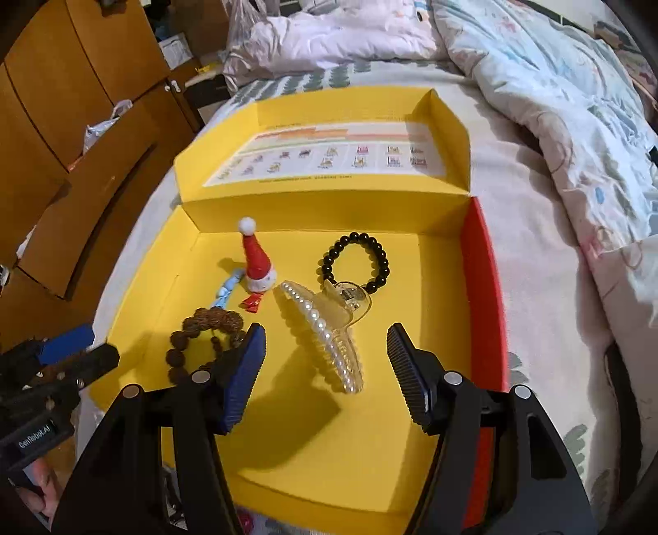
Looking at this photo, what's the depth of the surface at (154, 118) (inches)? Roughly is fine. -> It's roughly 38 inches from the lens.
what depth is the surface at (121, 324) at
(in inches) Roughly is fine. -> Approximately 8 inches.
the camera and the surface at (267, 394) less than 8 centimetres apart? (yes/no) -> No.
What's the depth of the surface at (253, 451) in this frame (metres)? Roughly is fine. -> It's about 0.15 metres away.
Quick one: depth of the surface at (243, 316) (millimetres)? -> Close to 222 millimetres.
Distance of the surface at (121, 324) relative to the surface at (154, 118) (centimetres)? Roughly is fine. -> Close to 133 centimetres.
